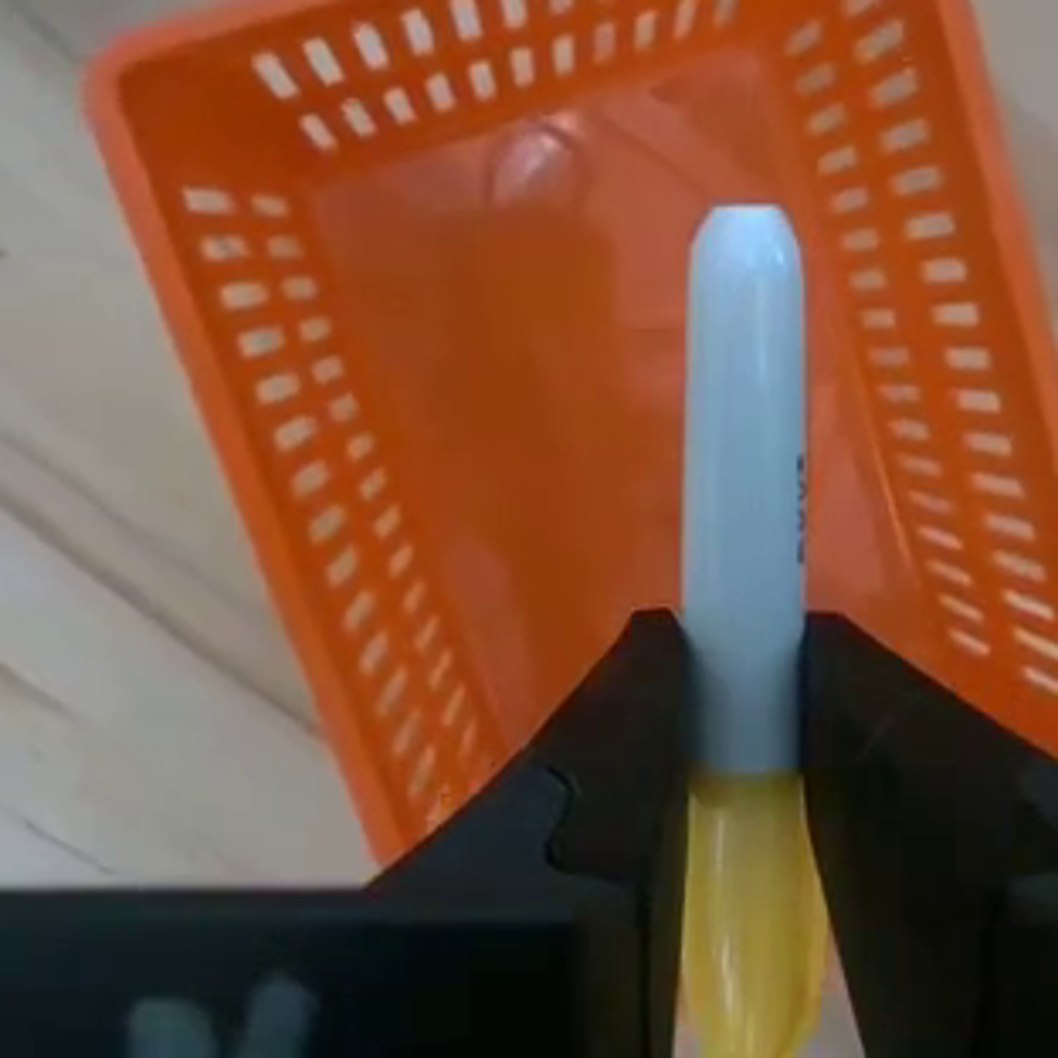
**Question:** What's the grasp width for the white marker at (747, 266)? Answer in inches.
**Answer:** 0.4 inches

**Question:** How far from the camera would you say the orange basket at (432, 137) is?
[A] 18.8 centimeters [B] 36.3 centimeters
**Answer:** [A]

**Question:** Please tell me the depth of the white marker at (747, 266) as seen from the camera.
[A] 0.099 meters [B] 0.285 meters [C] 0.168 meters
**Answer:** [A]

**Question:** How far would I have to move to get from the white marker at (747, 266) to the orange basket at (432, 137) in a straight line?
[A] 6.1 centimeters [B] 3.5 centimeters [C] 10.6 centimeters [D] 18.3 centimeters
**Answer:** [C]

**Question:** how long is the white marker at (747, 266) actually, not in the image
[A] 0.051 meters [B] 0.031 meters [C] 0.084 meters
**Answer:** [A]

